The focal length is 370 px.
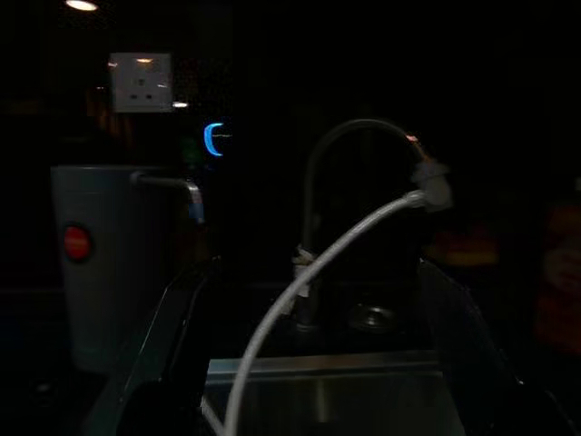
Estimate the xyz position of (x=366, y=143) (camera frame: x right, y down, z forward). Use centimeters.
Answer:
(11.6, -10.6, 55.7)

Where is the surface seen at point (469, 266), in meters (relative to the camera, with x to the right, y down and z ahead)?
(0.255, 0.077, 0.517)

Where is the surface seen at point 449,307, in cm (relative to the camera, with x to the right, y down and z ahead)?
(3.7, 2.2, 8.5)

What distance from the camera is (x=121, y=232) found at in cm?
40.3

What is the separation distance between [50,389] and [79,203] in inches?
8.22

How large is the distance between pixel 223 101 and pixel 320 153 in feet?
0.570

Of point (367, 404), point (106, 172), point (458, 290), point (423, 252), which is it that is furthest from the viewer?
point (423, 252)

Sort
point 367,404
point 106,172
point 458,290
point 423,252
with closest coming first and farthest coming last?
point 458,290
point 106,172
point 367,404
point 423,252

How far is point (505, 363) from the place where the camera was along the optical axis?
0.067 m

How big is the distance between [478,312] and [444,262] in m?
0.486

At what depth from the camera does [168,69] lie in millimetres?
520

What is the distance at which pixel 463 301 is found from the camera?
8.1 centimetres

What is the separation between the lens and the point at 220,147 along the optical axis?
0.552 m

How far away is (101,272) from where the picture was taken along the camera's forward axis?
15.93 inches

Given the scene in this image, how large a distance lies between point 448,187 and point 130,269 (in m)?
0.372

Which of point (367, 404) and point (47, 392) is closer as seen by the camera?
point (47, 392)

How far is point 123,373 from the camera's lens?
0.061m

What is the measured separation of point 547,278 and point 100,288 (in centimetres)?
56.7

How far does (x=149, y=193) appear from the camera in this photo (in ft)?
1.368

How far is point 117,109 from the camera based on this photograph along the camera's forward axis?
0.522 meters

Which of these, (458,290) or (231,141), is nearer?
(458,290)

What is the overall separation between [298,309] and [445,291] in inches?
18.02

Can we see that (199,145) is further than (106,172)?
Yes
